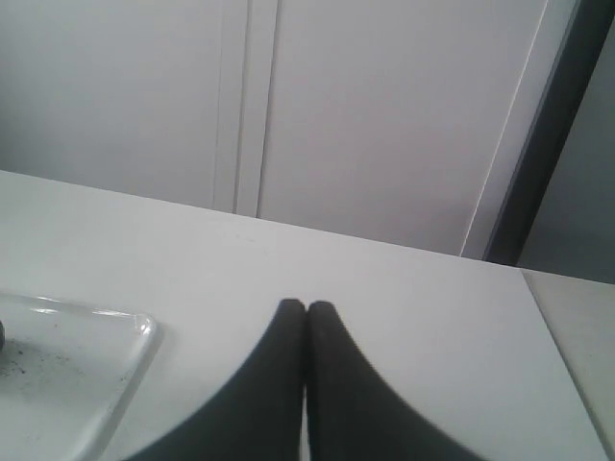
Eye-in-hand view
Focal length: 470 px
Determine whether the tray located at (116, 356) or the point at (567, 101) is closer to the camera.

The nearer one is the tray located at (116, 356).

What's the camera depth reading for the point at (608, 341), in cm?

The depth is 60.4 cm.

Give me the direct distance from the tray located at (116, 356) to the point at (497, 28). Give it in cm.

Close to 78.7 cm.

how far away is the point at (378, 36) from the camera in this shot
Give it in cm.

Maybe 87.6 cm.

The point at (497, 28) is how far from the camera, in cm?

The point at (497, 28) sits about 83.6 cm away.

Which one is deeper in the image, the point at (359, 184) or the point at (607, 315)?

The point at (359, 184) is the farther one.

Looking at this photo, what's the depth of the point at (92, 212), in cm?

75.1 cm, roughly.

